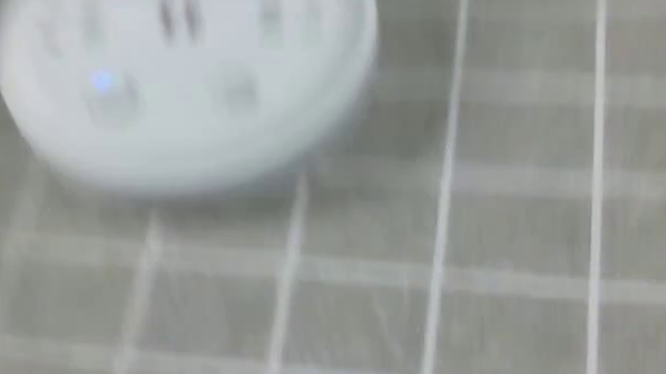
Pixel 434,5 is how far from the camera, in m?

I'd estimate 0.400 m.

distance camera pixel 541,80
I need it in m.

It's roughly 0.375 m from the lens.

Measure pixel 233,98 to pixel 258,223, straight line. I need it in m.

I get 0.044 m.

